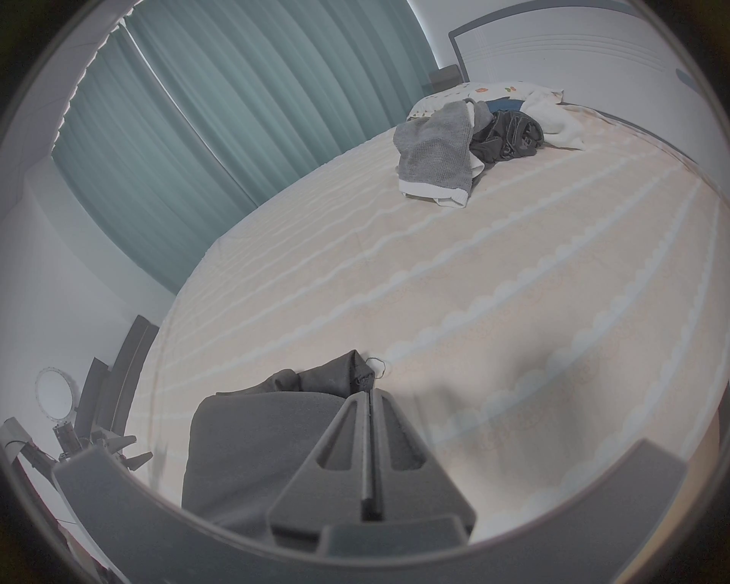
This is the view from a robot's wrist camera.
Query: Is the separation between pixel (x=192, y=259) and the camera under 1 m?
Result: No
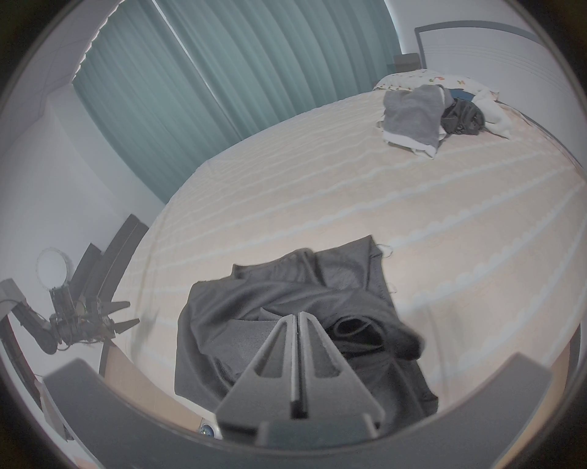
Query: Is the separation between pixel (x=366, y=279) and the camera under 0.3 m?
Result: Yes
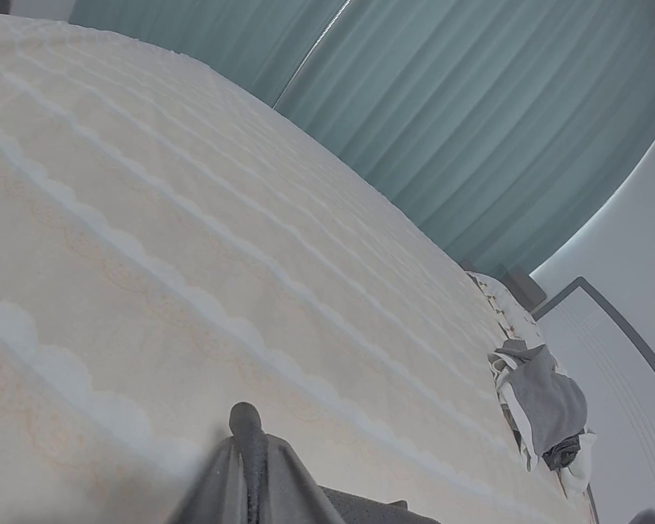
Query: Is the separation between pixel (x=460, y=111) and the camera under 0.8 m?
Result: No
